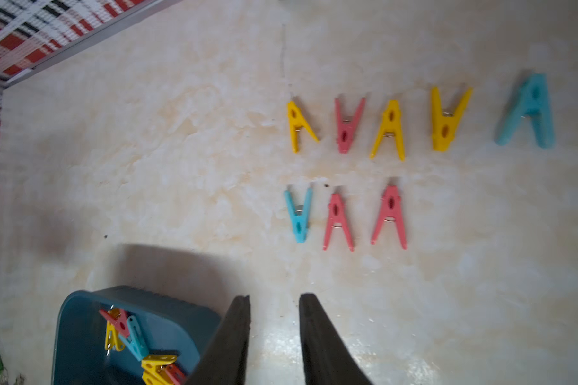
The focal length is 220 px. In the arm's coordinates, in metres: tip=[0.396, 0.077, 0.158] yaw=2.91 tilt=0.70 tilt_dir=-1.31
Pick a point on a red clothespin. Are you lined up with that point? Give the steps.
Red clothespin: pixel (390, 213)
Going straight down, the gripper lands at: (322, 259)
Gap right in the picture ≈ 0.065 m
Gap up in the picture ≈ 0.046 m
Picture right, in the arm's axes = (cos(yaw), sin(yaw)) = (cos(2.91), sin(2.91)) = (-0.973, 0.230)
Picture up, in the arm's axes = (-sin(yaw), cos(yaw)) = (-0.230, -0.973)
Move = gap right × picture right + gap up × picture up = 0.065 × (-0.973, 0.230) + 0.046 × (-0.230, -0.973) = (-0.074, -0.030) m
Target = tip + move = (0.396, 0.077) + (-0.074, -0.030) = (0.322, 0.047) m
Length of the move = √((-0.074)² + (-0.030)²) = 0.080 m
Lined up (within 0.02 m)? 0.080 ≥ 0.02, so no
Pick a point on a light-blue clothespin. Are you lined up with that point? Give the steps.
Light-blue clothespin: pixel (298, 219)
Going straight down, the gripper lands at: (322, 259)
Gap right in the picture ≈ -0.023 m
Gap up in the picture ≈ 0.040 m
Picture right, in the arm's axes = (cos(yaw), sin(yaw)) = (cos(2.91), sin(2.91)) = (-0.973, 0.230)
Picture up, in the arm's axes = (-sin(yaw), cos(yaw)) = (-0.230, -0.973)
Move = gap right × picture right + gap up × picture up = -0.023 × (-0.973, 0.230) + 0.040 × (-0.230, -0.973) = (0.013, -0.044) m
Target = tip + move = (0.396, 0.077) + (0.013, -0.044) = (0.409, 0.033) m
Length of the move = √(0.013² + (-0.044)²) = 0.046 m
Lined up (within 0.02 m)? 0.046 ≥ 0.02, so no
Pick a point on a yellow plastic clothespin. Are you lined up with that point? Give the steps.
Yellow plastic clothespin: pixel (390, 129)
Going straight down, the gripper lands at: (322, 259)
Gap right in the picture ≈ 0.070 m
Gap up in the picture ≈ 0.121 m
Picture right, in the arm's axes = (cos(yaw), sin(yaw)) = (cos(2.91), sin(2.91)) = (-0.973, 0.230)
Picture up, in the arm's axes = (-sin(yaw), cos(yaw)) = (-0.230, -0.973)
Move = gap right × picture right + gap up × picture up = 0.070 × (-0.973, 0.230) + 0.121 × (-0.230, -0.973) = (-0.096, -0.102) m
Target = tip + move = (0.396, 0.077) + (-0.096, -0.102) = (0.300, -0.025) m
Length of the move = √((-0.096)² + (-0.102)²) = 0.140 m
Lined up (within 0.02 m)? 0.140 ≥ 0.02, so no
